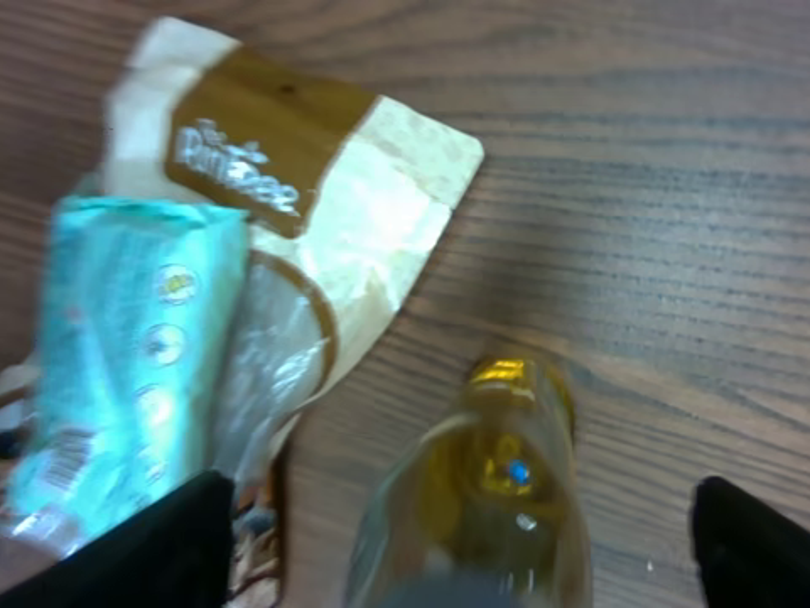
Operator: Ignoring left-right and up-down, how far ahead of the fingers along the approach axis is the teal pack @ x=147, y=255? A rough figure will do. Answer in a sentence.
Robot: Depth-wise, along the approach, the teal pack @ x=147, y=255 lies in front of the fingers by 4 inches.
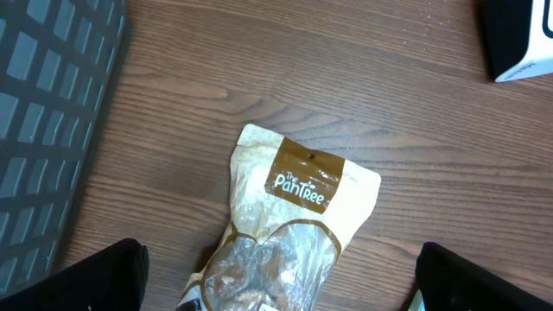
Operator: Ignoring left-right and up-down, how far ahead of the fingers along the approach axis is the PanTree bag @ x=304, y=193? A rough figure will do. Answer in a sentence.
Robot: Depth-wise, along the approach, the PanTree bag @ x=304, y=193 lies in front of the fingers by 6 inches.
